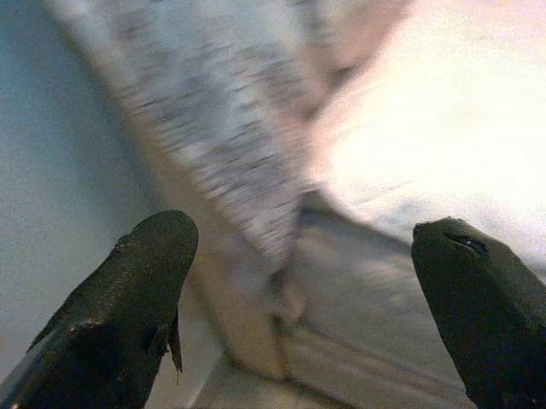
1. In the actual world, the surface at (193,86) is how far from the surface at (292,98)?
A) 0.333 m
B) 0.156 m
B
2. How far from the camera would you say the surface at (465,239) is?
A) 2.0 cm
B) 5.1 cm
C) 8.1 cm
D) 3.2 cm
C
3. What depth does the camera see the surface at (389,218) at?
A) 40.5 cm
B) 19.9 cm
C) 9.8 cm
A
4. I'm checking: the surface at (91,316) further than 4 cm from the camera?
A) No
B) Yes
B
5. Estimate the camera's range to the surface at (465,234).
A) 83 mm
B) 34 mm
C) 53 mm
A
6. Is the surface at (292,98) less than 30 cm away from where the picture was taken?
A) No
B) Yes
A
